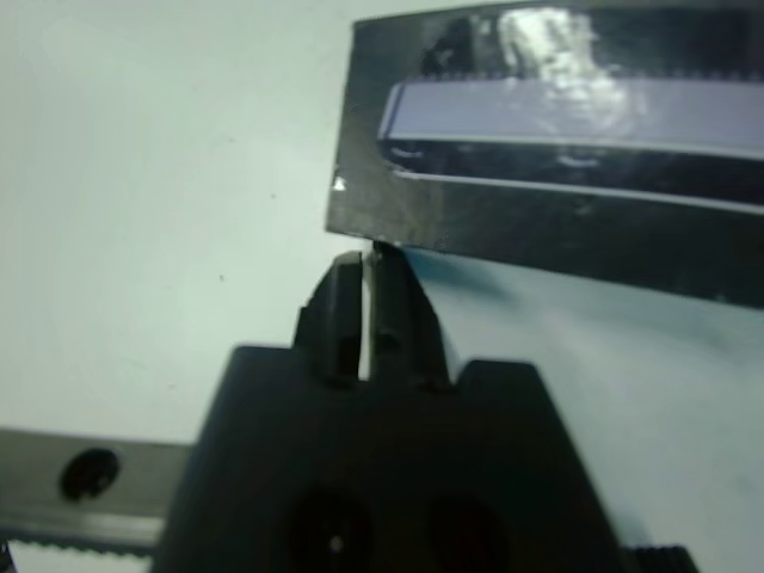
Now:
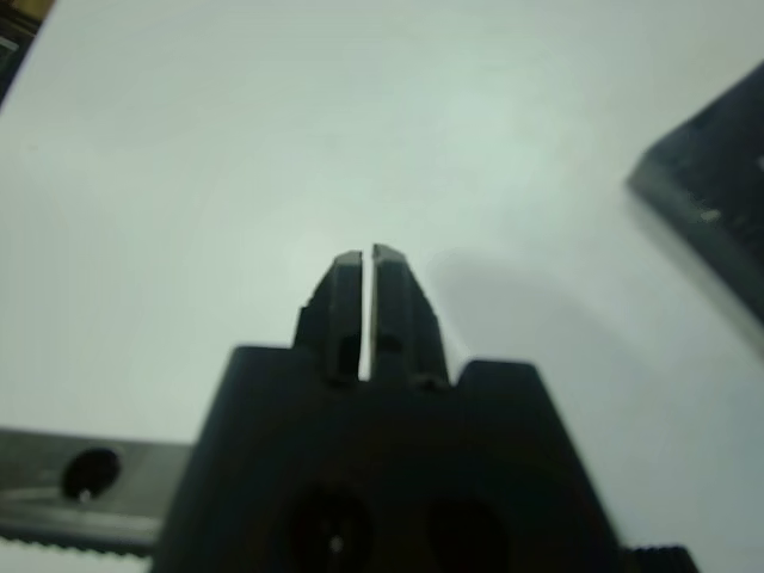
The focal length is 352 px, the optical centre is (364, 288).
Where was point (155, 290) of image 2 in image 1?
[112, 71]
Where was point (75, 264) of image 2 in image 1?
[31, 56]
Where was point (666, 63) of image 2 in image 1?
out of view
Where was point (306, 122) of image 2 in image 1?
out of view
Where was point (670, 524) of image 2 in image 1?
[710, 319]
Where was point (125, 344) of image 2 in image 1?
[82, 143]
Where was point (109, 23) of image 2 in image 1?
out of view
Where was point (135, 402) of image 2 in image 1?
[94, 210]
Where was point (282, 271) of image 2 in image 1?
[257, 23]
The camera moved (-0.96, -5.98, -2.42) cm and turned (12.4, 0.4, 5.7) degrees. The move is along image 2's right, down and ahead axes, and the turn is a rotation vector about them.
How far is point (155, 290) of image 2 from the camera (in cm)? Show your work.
Same point in image 1: (112, 71)
Lens distortion: small
With the camera's turn undone = (112, 71) rotated by (-12.4, -0.4, -5.7) degrees = (117, 187)
Shift in y = 187 − 290 = -103 px
Pixels from centre = 187 − 288 = -101 px
Depth = (focal length × move down − pixels from centre × move ahead) / shift = (352 × (-5.98) − (-101) × (-2.42)) / (-103) = (-2104.96 − 244.42) / (-103) = -2349.38 / (-103) = 22.8 cm
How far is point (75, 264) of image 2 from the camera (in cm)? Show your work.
Same point in image 1: (31, 56)
Lens distortion: too large to triangulate
Estimated depth ≈ 26.3 cm
